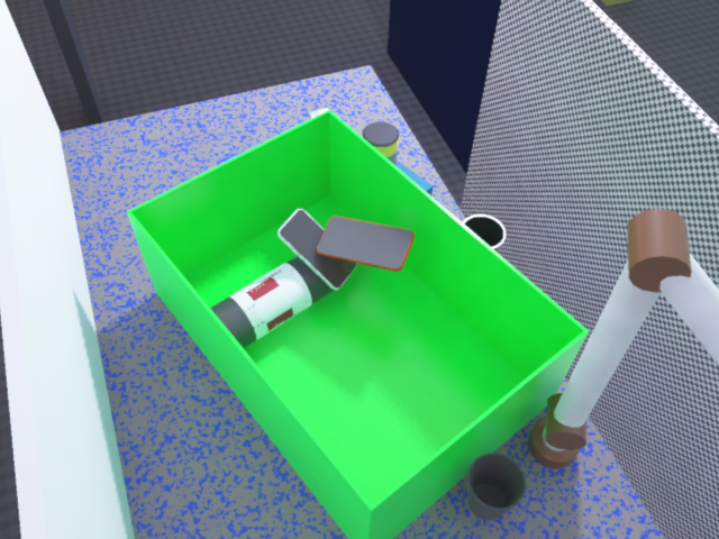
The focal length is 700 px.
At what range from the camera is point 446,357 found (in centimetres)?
120.0

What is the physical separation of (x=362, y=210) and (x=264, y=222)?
7.43 inches

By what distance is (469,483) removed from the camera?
0.983 metres

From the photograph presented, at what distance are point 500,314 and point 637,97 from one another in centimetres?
54.3

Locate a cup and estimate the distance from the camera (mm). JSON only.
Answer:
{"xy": [494, 485], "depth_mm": 1064}

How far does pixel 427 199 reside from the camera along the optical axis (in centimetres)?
113.6

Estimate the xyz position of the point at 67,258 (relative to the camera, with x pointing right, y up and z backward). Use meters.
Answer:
(-0.476, 0.017, -1.151)

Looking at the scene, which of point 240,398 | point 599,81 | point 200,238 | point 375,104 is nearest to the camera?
point 240,398

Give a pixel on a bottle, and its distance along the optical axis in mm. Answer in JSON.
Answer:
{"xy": [271, 301], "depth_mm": 1166}

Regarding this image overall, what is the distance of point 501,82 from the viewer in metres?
1.813

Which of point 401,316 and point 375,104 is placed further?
point 375,104

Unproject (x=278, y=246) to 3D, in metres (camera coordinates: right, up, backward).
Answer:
(-0.156, 0.044, -1.342)

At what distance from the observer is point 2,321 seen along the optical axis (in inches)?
29.14

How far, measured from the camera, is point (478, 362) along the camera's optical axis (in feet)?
3.924

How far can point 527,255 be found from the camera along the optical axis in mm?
1943

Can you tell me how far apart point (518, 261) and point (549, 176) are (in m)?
0.355

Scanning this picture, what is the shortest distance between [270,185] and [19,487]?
0.748m

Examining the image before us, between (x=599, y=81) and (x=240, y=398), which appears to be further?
(x=599, y=81)

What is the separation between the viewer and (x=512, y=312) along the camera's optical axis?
3.624 feet

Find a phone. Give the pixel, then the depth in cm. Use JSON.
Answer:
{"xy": [307, 245], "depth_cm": 119.0}
